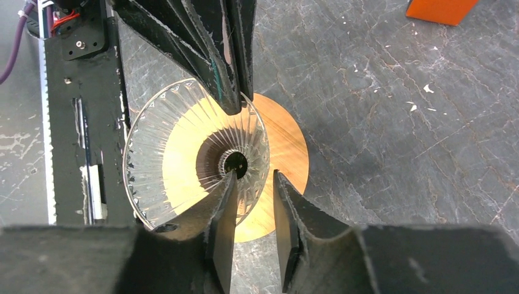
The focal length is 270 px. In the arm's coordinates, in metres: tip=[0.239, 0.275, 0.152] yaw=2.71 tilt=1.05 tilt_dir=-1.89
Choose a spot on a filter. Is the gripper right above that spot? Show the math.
Filter: pixel (190, 143)
Going straight down, the gripper lands at: (266, 180)
Offset right in the picture ≈ -0.063 m
Offset up in the picture ≈ 0.029 m
Picture right, in the arm's axes = (cos(yaw), sin(yaw)) = (cos(2.71), sin(2.71)) = (-0.908, 0.418)
Picture up, in the arm's axes = (-sin(yaw), cos(yaw)) = (-0.418, -0.908)
Move = offset right × picture right + offset up × picture up = -0.063 × (-0.908, 0.418) + 0.029 × (-0.418, -0.908) = (0.045, -0.053) m
Goal = tip + move = (0.239, 0.275) + (0.045, -0.053) = (0.284, 0.222) m
Length of the move = √(0.045² + (-0.053)²) = 0.070 m
Lined up (within 0.02 m)? 0.070 ≥ 0.02, so no
